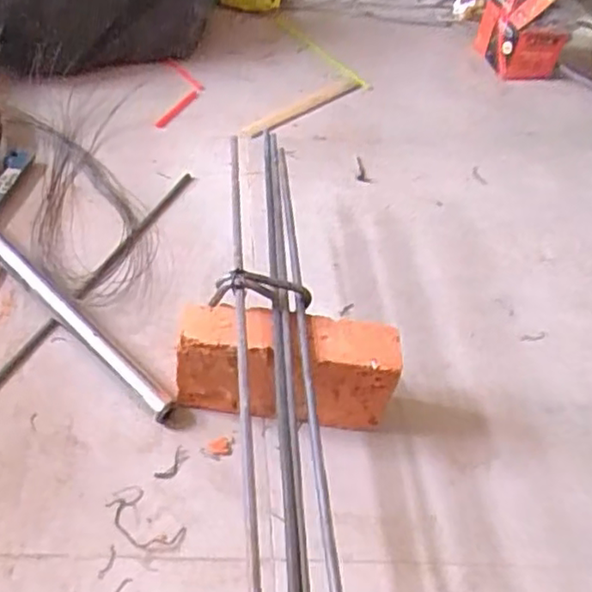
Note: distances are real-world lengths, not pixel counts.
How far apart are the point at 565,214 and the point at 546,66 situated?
0.325 metres

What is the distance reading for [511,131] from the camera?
99.2 cm

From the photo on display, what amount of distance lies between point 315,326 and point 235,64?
65.3cm

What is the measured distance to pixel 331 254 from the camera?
78.0 centimetres

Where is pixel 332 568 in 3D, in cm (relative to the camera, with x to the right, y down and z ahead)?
(2.7, 21.7, 54.1)

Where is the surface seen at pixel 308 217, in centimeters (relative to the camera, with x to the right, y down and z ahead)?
(1.4, -9.6, 81.3)

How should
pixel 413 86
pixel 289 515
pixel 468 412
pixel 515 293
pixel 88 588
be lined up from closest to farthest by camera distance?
1. pixel 88 588
2. pixel 289 515
3. pixel 468 412
4. pixel 515 293
5. pixel 413 86

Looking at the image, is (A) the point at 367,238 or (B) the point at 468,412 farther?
(A) the point at 367,238

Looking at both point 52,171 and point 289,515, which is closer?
point 289,515

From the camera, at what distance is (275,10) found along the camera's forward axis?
3.980 feet

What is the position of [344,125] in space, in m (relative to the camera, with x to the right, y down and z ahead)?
(0.068, -0.250, 0.974)

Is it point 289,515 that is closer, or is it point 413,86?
point 289,515

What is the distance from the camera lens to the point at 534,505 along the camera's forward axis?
1.986 ft

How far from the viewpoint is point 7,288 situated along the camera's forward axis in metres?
0.683

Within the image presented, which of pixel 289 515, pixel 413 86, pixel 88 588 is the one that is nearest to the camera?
pixel 88 588

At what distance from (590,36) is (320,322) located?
87.3 cm

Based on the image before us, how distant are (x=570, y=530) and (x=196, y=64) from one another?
825mm

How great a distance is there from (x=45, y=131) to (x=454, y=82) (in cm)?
65.3

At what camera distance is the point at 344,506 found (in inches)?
22.53

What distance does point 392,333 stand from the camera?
1.907ft

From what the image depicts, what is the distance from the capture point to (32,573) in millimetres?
498

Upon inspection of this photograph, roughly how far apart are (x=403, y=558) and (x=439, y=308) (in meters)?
0.290

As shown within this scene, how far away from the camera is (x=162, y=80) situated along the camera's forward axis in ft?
3.264
